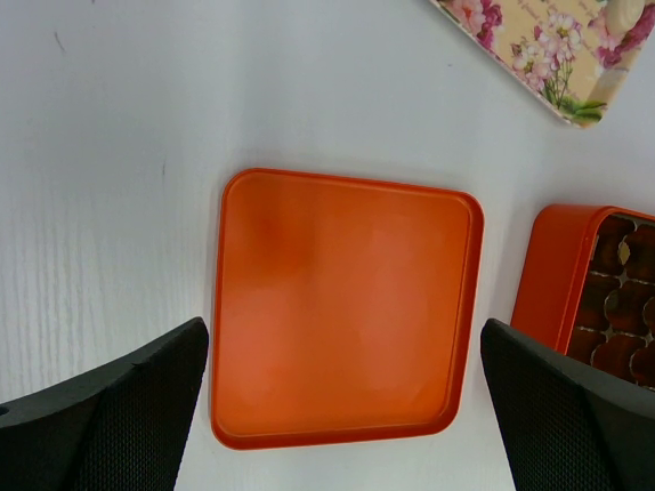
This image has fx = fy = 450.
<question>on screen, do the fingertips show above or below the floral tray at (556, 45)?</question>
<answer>The fingertips appear below the floral tray at (556, 45) in the picture.</answer>
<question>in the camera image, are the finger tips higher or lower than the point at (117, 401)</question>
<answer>In the camera image, the finger tips appear higher than the point at (117, 401).</answer>
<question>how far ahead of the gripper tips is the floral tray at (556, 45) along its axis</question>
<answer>0.259 metres ahead.</answer>
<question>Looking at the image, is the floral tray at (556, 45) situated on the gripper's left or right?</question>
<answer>Easy: right.</answer>
